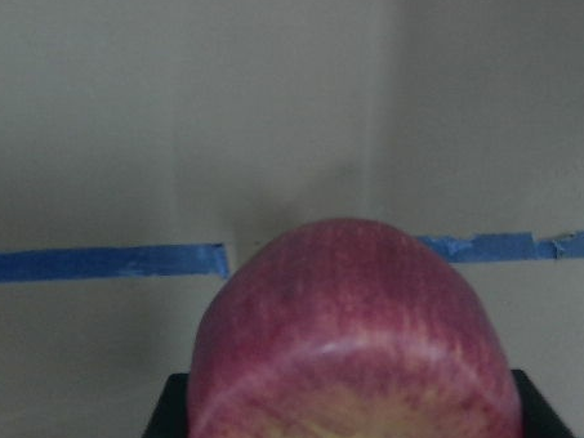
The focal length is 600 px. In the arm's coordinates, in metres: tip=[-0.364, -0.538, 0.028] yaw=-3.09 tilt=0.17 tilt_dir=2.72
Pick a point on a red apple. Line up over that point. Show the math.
Red apple: pixel (350, 367)
Going straight down, the gripper lands at: (317, 332)
Offset right in the image ≈ -0.010 m (measured in the arm's xy plane; from this camera angle, the point appears right of the landing spot)
Offset up in the image ≈ 0.035 m (measured in the arm's xy plane; from this camera angle, the point appears below the landing spot)
Image right, in the arm's axes = (cos(yaw), sin(yaw)) = (cos(-3.09), sin(-3.09)) = (-0.999, -0.052)
Image up, in the arm's axes = (-sin(yaw), cos(yaw)) = (0.052, -0.999)
Move = offset right * image right + offset up * image up = -0.010 * (-0.999, -0.052) + 0.035 * (0.052, -0.999) = (0.012, -0.034) m
New position = tip + move = (-0.364, -0.538) + (0.012, -0.034) = (-0.352, -0.572) m
Length of the move = sqrt(0.012^2 + (-0.034)^2) = 0.036 m
Lined up to begin with (within 0.02 m)? 0.036 >= 0.02, so no
